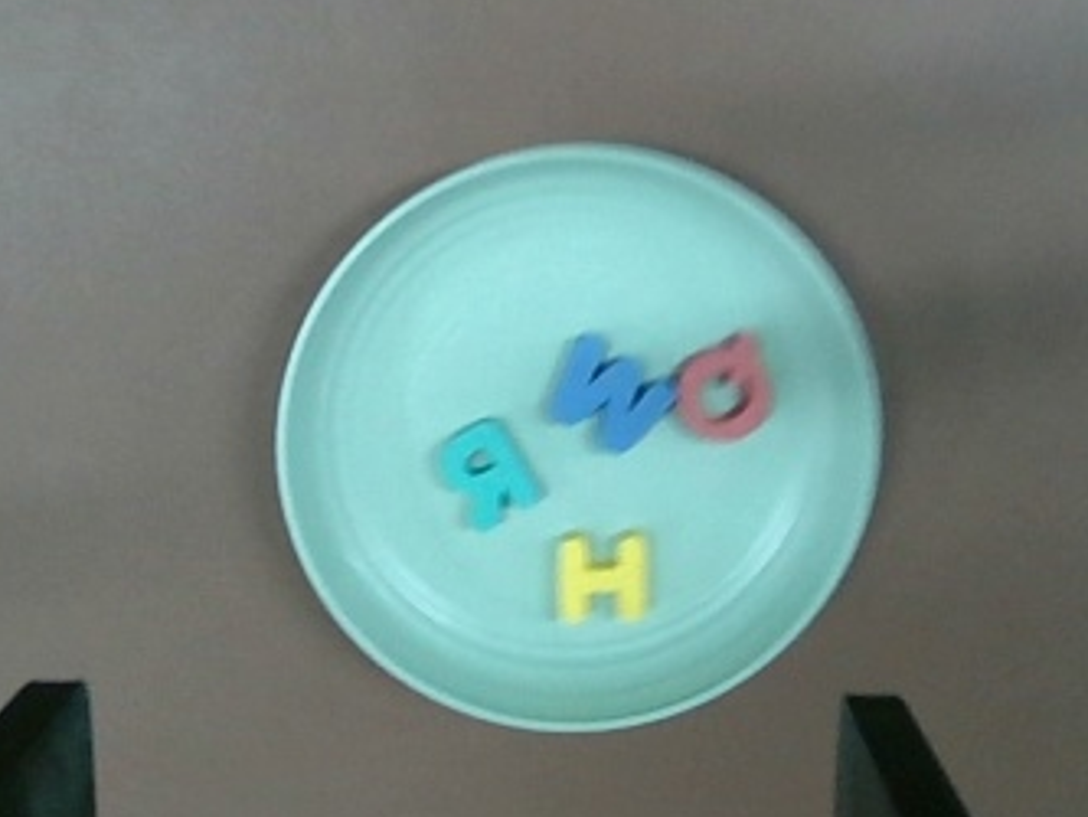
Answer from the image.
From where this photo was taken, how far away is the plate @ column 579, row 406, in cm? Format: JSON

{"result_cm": 44}

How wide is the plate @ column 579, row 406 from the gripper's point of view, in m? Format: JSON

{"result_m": 0.20}

